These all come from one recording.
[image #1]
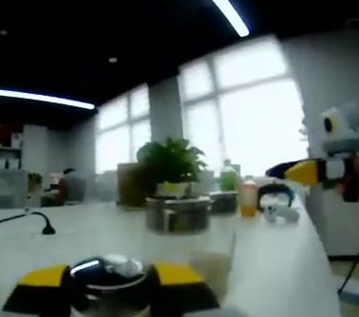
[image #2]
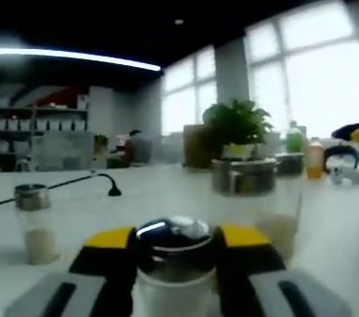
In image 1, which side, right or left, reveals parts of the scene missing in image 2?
right
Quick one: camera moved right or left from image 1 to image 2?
left
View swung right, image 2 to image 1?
yes
